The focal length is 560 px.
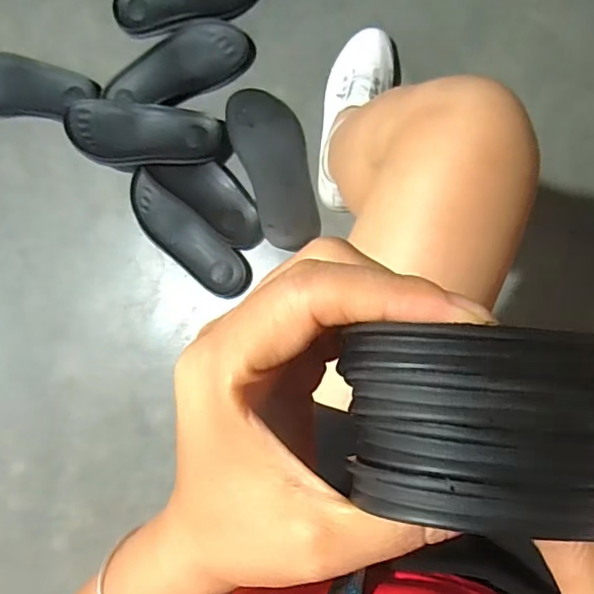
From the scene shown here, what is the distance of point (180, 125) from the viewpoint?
85.5 centimetres

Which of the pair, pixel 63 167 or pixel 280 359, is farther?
pixel 63 167

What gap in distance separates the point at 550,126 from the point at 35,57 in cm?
75.5

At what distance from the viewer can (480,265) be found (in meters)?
0.37

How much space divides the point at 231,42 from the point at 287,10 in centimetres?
9.1

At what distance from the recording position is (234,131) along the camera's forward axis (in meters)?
0.85

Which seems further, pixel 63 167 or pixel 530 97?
pixel 63 167

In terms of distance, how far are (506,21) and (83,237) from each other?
26.73 inches

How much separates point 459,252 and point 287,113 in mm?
541

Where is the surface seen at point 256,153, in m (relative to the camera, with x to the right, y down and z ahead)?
(-0.057, -0.202, 0.842)

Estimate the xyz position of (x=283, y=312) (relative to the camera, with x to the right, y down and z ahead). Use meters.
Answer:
(-0.003, 0.005, 0.143)

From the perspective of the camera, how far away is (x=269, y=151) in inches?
33.07

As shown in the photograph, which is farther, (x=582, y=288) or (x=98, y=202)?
(x=98, y=202)

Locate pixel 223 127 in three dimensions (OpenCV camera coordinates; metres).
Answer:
(-0.104, -0.238, 0.844)

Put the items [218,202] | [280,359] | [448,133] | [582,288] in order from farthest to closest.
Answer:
[218,202], [582,288], [448,133], [280,359]

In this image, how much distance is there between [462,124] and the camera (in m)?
0.38

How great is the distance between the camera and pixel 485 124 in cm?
37.8

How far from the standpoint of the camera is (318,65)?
84.2 centimetres

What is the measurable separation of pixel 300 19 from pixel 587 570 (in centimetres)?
82.9

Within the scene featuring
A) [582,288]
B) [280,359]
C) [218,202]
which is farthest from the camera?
[218,202]

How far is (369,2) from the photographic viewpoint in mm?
837

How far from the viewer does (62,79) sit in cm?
88.6

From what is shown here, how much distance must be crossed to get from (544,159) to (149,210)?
0.57m
